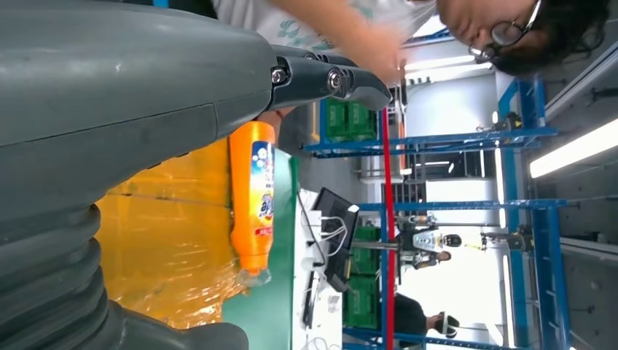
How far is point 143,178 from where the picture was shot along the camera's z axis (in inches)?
15.53
